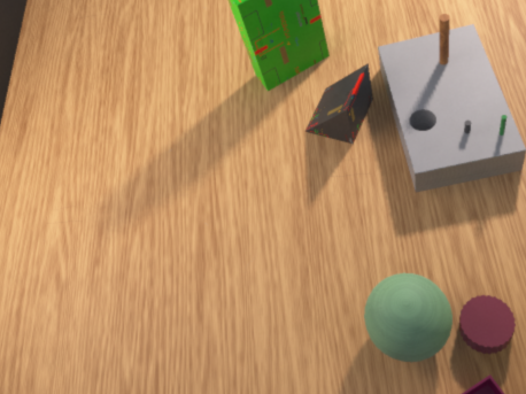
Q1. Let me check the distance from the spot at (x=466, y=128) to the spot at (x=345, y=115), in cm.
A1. About 12cm.

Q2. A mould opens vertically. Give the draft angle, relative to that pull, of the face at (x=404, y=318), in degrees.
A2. About 70°.

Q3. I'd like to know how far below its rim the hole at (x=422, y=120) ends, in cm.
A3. About 3cm.

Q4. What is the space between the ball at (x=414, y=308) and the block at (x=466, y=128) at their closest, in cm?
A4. About 10cm.

